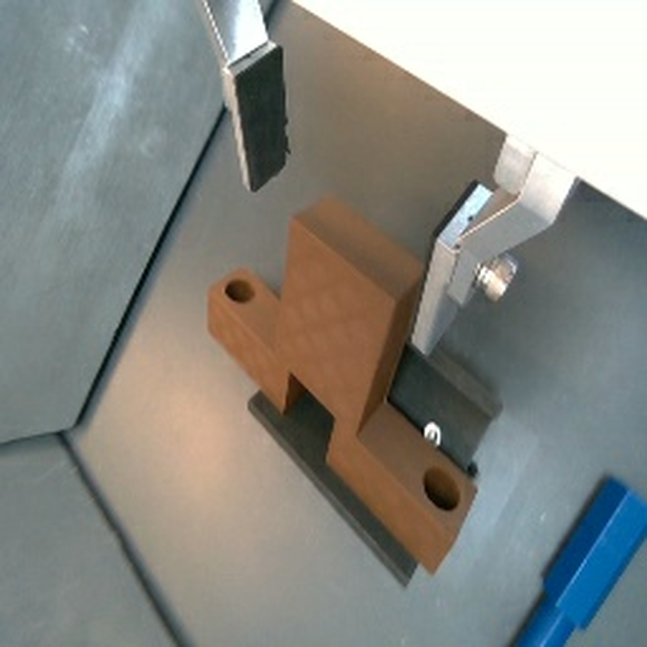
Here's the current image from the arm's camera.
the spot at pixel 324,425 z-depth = 24.7 centimetres
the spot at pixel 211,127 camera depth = 32.1 centimetres
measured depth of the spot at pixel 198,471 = 29.9 centimetres
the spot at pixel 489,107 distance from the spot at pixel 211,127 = 29.7 centimetres
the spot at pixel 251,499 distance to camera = 28.0 centimetres
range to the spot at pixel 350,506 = 21.8 centimetres
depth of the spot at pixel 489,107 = 6.4 centimetres
